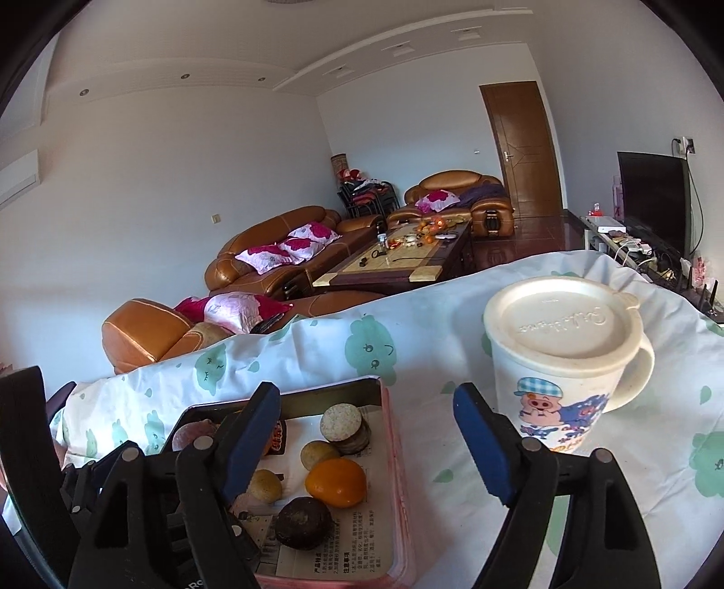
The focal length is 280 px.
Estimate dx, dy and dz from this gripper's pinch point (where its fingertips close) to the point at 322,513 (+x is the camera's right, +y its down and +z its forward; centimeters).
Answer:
(-2.6, 8.3, 0.3)

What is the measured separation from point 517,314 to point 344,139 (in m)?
4.84

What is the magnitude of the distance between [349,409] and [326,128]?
16.539 ft

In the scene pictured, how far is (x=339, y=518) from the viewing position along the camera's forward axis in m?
0.15

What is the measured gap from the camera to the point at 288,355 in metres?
0.26

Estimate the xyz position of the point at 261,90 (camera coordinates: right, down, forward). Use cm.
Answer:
(-145.8, -311.6, 277.6)

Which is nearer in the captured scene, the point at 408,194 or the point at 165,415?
the point at 165,415

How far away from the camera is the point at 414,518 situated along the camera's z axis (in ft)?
0.45

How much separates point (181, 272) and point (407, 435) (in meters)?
2.71

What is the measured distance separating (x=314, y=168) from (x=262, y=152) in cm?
103.6

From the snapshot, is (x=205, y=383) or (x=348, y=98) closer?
(x=205, y=383)

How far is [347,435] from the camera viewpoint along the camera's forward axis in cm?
18.2

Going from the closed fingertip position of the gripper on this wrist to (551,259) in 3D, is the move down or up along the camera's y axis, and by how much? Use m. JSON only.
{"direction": "up", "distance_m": 0.098}

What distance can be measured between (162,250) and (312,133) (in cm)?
308.5

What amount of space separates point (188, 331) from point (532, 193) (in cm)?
437.2

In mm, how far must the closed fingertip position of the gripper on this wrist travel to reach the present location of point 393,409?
111

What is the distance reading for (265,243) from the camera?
2708 mm

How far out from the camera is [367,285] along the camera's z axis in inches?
59.36

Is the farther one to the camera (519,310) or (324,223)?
(324,223)

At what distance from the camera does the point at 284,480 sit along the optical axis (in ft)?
0.61

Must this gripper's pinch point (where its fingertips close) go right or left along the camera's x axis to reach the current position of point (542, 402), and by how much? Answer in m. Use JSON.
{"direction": "right", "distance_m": 0.089}

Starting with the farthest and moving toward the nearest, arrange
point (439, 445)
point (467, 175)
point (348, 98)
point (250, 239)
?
point (348, 98), point (467, 175), point (250, 239), point (439, 445)

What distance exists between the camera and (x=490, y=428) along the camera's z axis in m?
0.08

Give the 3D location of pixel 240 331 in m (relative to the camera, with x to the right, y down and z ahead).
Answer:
(-0.590, 0.092, 1.224)

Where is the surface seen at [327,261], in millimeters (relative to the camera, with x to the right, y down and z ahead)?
(-348, -472, 2529)

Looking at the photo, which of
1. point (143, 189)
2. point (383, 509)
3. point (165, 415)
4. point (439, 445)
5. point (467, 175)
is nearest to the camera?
point (383, 509)

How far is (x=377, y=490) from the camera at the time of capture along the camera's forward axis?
16.2 cm
